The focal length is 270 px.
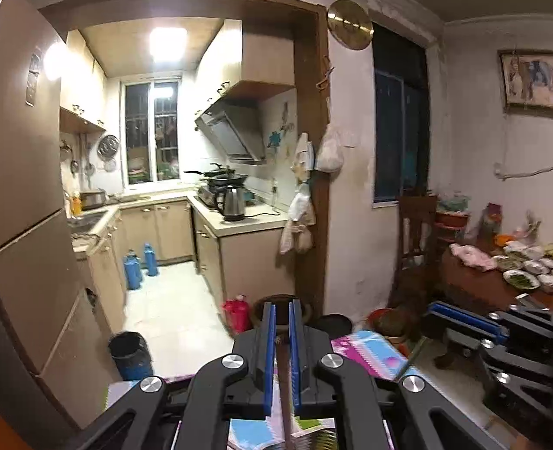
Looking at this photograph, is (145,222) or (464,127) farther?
(145,222)

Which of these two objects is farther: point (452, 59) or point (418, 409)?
point (452, 59)

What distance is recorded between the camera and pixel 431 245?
1.860 m

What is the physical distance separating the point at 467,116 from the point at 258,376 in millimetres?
2503

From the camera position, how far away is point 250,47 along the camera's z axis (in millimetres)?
1365

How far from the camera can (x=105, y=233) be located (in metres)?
1.758

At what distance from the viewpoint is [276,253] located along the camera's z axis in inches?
70.23

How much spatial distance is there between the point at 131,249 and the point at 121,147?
1.275 meters

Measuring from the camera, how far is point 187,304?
218.9 cm

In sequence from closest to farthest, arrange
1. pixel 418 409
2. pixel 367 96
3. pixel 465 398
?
1. pixel 418 409
2. pixel 465 398
3. pixel 367 96

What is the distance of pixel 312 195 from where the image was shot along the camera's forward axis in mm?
1551

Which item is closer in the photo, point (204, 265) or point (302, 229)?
point (302, 229)

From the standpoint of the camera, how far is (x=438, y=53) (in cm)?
167.4

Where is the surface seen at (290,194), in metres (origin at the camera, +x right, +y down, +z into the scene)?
(0.099, -0.212, 1.846)

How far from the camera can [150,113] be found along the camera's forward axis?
2.929m

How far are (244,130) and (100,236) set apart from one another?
1408mm

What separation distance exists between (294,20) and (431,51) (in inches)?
53.91

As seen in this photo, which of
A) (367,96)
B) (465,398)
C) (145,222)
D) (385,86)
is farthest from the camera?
(145,222)

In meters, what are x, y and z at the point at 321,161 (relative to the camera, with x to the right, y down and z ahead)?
(0.237, -0.340, 1.375)

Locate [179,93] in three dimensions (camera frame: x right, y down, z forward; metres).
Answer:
(-1.247, -1.700, 2.986)

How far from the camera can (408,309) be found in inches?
70.60

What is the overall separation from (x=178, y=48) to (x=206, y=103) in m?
0.723

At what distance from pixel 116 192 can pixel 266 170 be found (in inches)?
78.68
